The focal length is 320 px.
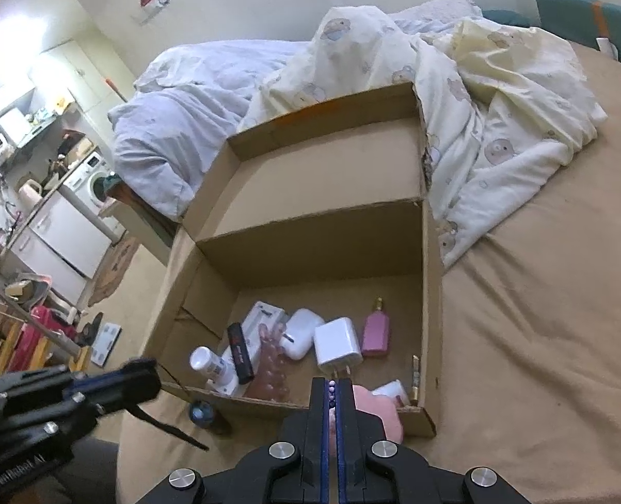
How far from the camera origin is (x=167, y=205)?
0.623 m

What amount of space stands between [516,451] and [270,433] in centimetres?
22.7

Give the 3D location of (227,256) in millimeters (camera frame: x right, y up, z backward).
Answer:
(-103, -3, -387)

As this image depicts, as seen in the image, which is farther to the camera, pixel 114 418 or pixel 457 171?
pixel 114 418

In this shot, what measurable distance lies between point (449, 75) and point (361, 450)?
491 mm

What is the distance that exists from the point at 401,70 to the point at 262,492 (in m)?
0.483

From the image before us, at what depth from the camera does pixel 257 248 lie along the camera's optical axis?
36.3 centimetres

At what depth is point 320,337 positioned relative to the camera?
30.1cm

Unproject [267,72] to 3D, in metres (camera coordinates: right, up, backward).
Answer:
(-0.137, 0.555, -0.856)

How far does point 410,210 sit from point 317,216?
3.48 inches

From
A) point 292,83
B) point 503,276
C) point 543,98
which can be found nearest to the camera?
point 503,276

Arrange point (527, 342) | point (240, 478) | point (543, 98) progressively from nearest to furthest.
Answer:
point (240, 478) → point (527, 342) → point (543, 98)

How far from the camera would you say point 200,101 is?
2.421 feet

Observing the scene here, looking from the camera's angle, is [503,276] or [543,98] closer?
[503,276]

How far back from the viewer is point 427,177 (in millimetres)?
256

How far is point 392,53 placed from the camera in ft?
1.318

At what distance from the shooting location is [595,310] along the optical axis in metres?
0.197

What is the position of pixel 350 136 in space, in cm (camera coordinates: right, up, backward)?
(4.9, 15.0, -38.8)

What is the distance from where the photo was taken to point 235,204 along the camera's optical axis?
393 millimetres

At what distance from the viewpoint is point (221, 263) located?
0.400m

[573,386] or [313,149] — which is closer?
[573,386]

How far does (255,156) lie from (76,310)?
7.941 feet

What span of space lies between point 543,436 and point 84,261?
9.823 ft
